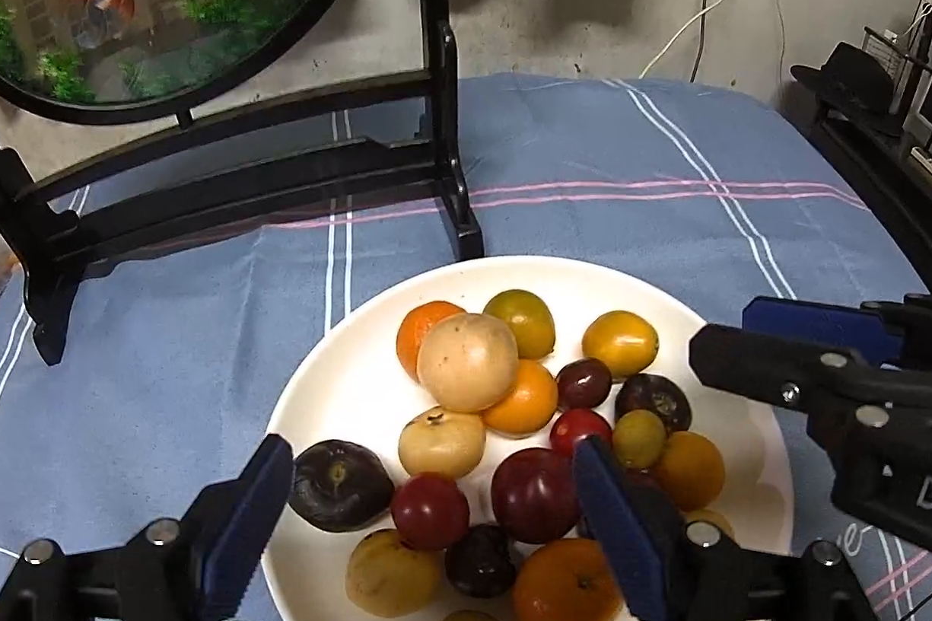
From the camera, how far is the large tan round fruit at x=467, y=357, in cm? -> approx. 19.6 cm
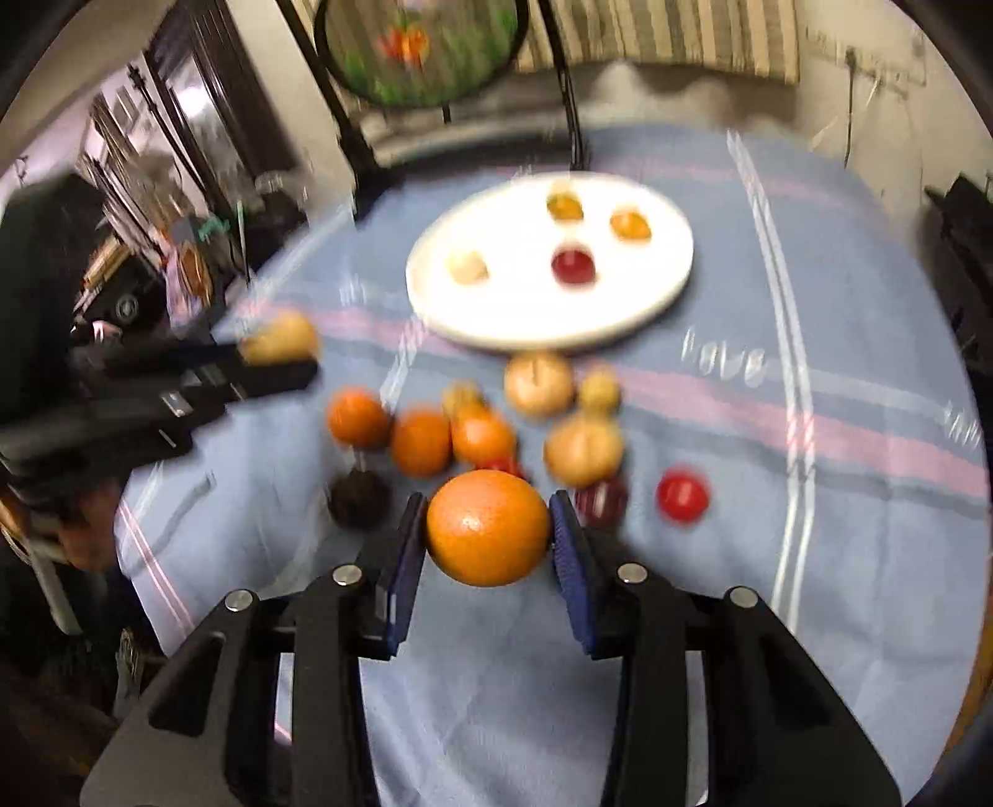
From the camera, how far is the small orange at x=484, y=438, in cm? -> approx. 22.7 cm
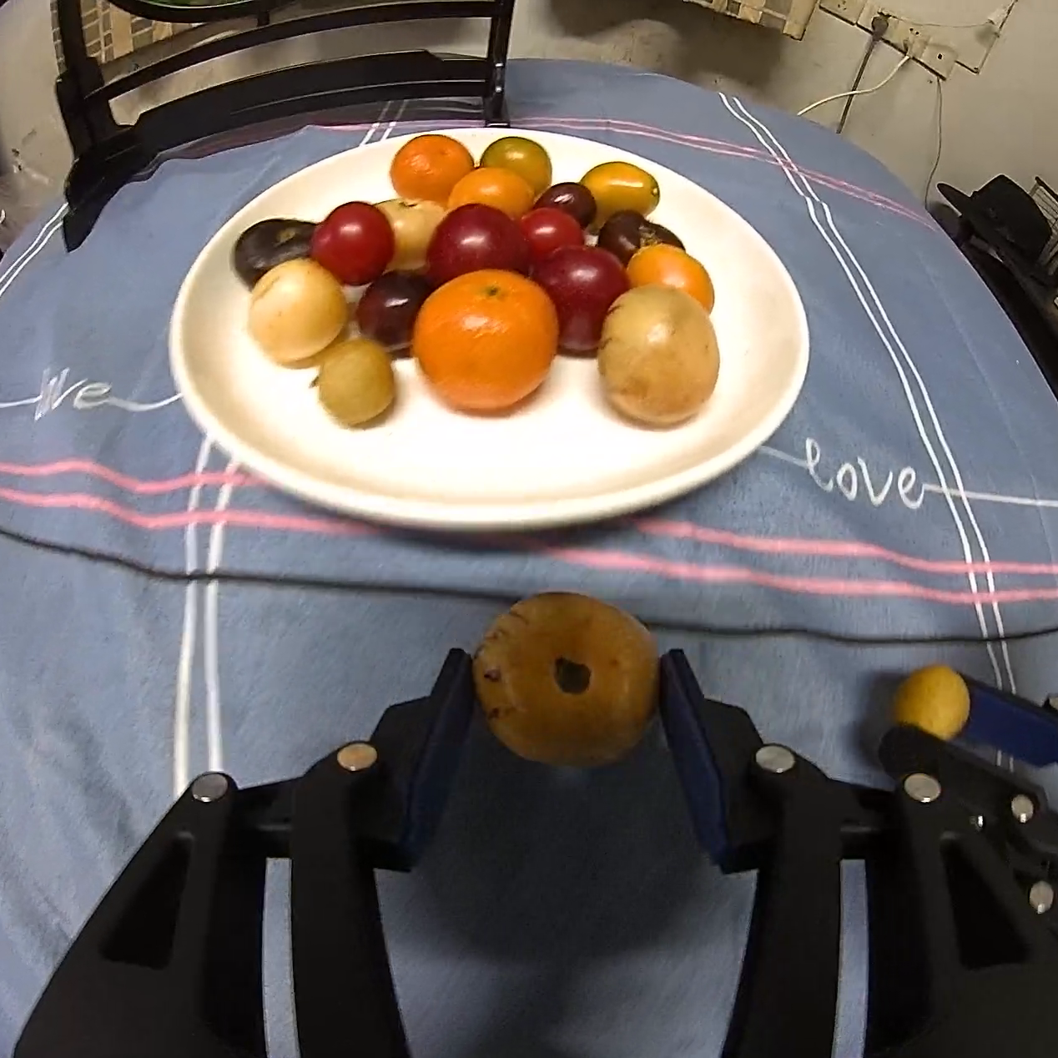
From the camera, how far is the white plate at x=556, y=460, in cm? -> approx. 16.3 cm
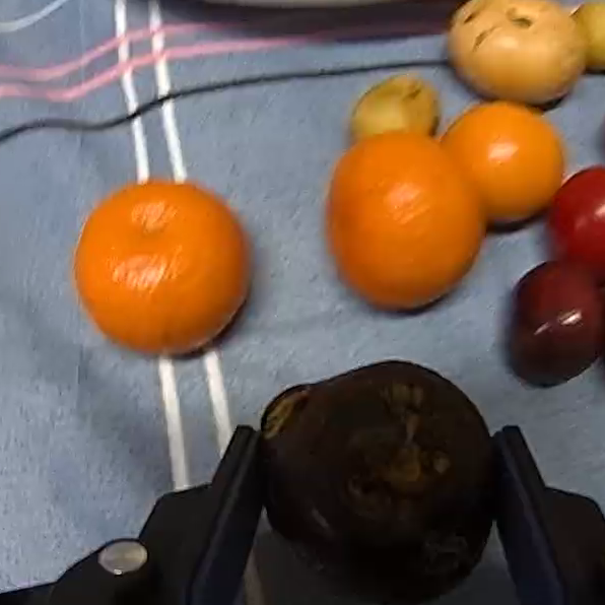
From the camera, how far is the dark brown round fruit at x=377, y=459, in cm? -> approx. 10.2 cm
